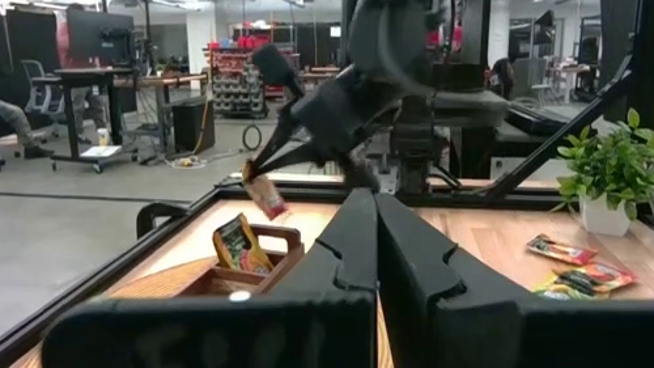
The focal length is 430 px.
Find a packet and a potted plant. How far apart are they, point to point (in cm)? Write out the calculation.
Packet: pixel (241, 256), depth ≈ 49.7 cm
Potted plant: pixel (619, 164), depth ≈ 57.5 cm
Offset in the image plane ≈ 50.9 cm
Depth offset = 57.5 - 49.7 = 7.8 cm
Distance = √(offset in the image plane² + depth offset²) = √(50.9² + 7.8²) = 51.5 cm
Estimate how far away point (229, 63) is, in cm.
468.5
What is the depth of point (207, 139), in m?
4.167
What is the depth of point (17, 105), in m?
3.801
